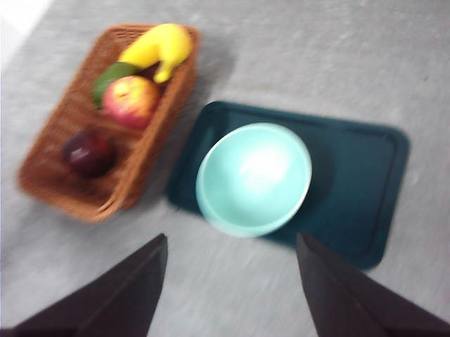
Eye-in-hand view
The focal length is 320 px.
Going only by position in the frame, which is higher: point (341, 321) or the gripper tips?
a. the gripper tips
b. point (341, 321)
a. the gripper tips
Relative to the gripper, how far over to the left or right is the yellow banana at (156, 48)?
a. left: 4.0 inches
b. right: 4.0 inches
a. left: 4.0 inches
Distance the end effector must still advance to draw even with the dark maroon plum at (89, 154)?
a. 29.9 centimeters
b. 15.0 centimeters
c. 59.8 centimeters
a. 29.9 centimeters
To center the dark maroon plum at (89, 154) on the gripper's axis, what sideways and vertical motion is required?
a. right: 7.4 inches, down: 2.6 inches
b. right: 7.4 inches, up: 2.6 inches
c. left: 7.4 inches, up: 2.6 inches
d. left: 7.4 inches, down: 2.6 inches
d. left: 7.4 inches, down: 2.6 inches
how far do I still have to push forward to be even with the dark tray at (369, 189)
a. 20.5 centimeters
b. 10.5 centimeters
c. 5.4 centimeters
a. 20.5 centimeters
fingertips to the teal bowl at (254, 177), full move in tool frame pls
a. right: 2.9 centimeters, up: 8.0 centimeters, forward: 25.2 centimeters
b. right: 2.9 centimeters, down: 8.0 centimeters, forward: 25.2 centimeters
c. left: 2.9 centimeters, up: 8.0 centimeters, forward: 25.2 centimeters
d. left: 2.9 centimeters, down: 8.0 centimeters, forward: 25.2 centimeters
b. right: 2.9 centimeters, down: 8.0 centimeters, forward: 25.2 centimeters
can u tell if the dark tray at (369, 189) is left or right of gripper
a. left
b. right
b. right
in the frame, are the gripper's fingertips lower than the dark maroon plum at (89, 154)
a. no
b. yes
b. yes
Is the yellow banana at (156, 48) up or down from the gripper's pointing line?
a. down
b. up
b. up
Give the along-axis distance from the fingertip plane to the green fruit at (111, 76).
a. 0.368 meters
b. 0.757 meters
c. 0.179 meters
a. 0.368 meters
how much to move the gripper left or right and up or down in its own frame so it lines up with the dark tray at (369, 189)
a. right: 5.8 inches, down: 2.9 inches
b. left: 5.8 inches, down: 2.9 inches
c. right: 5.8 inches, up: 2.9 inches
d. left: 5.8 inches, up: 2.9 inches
a. right: 5.8 inches, down: 2.9 inches
